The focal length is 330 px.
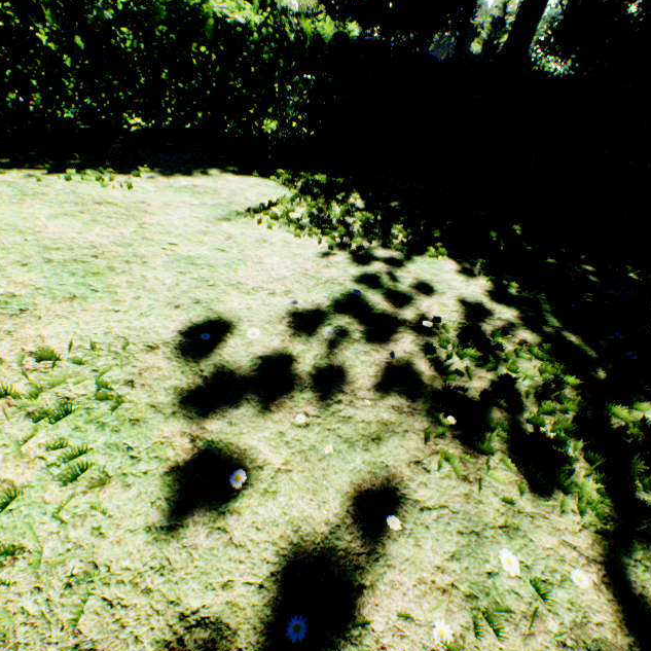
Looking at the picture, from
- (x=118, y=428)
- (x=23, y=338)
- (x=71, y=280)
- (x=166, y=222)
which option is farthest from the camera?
(x=166, y=222)

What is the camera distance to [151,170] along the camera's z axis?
4.82 m

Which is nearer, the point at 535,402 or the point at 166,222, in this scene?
the point at 535,402

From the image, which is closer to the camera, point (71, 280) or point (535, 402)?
point (535, 402)

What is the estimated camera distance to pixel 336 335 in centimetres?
249

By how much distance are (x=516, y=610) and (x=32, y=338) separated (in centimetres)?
292

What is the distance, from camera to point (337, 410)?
1.98m

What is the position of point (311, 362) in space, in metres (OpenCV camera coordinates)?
(-0.10, 0.25, 2.25)

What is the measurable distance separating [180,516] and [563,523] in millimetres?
1822

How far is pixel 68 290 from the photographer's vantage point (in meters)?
2.44

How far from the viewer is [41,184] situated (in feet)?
12.4

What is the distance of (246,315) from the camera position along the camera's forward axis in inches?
99.5

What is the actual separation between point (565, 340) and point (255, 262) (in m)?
2.94

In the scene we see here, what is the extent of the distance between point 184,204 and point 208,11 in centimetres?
402

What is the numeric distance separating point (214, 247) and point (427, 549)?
297cm

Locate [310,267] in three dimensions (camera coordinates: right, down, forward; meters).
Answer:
(-0.15, -0.57, 3.26)

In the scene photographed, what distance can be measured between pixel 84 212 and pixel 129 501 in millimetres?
3192

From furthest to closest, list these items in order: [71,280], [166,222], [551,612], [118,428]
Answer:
[166,222], [71,280], [118,428], [551,612]

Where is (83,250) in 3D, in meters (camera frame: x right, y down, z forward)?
(-2.09, -0.65, 2.84)

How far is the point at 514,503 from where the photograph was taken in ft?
5.39

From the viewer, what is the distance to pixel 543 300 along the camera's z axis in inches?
140

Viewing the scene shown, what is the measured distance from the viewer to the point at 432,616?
1.28 m
